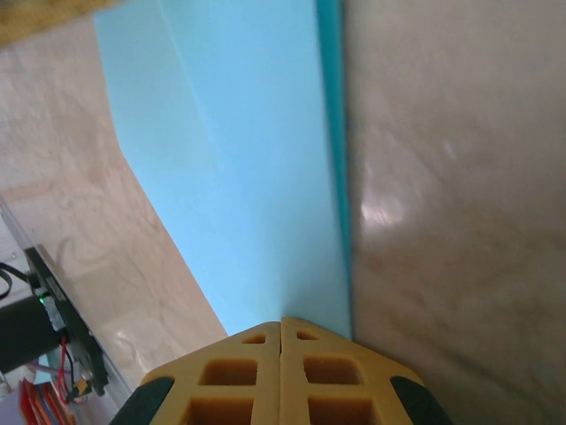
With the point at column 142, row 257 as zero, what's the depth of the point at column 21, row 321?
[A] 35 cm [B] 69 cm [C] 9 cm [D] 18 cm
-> D
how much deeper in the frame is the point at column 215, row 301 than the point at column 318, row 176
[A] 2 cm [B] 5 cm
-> B
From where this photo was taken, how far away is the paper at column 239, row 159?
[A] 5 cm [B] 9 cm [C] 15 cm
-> B
